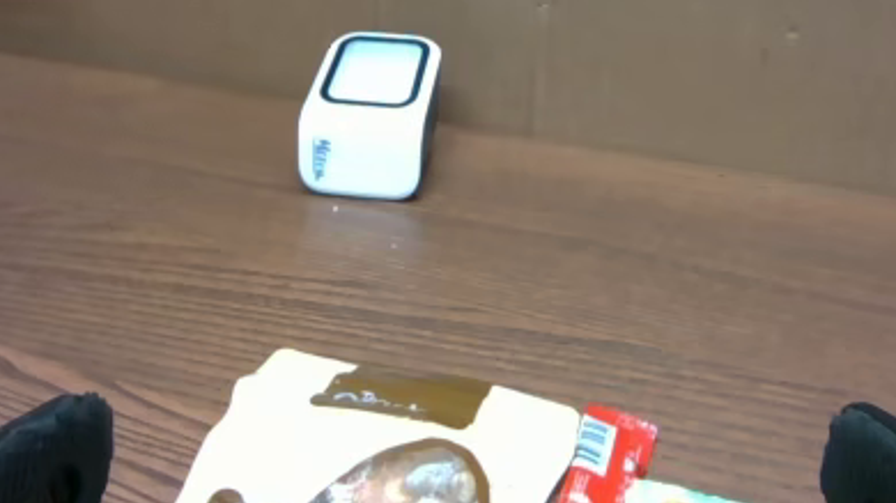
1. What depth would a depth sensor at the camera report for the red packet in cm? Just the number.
33.1
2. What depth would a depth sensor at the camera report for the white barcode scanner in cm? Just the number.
51.7
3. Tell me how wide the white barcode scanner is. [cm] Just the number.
9.1
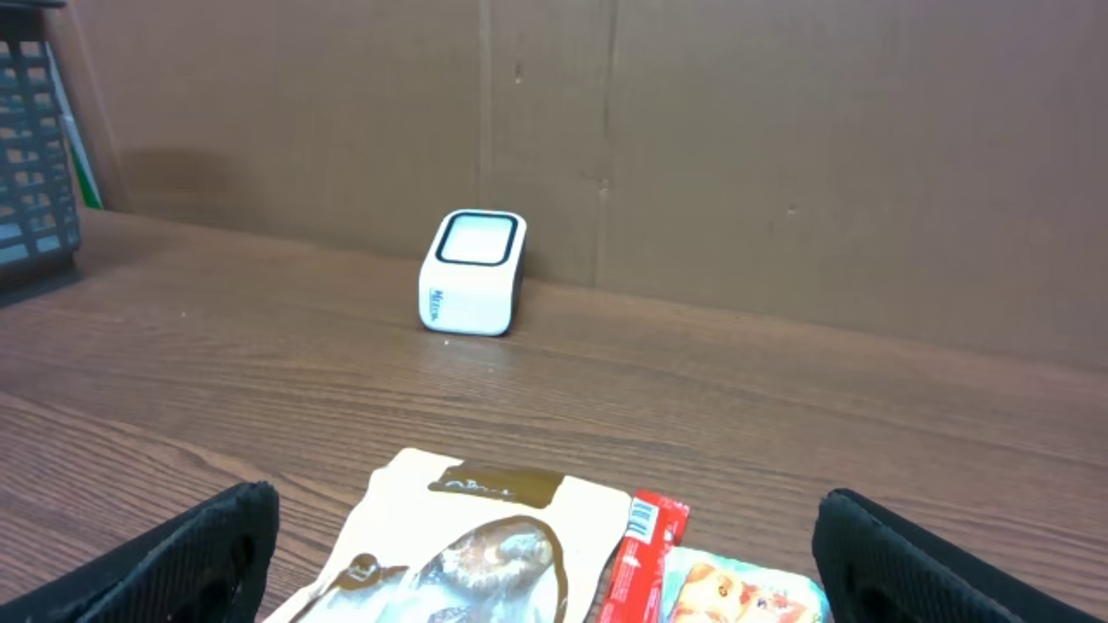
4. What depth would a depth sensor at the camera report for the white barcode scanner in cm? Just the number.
51.6
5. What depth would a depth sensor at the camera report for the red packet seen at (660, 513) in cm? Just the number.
33.0
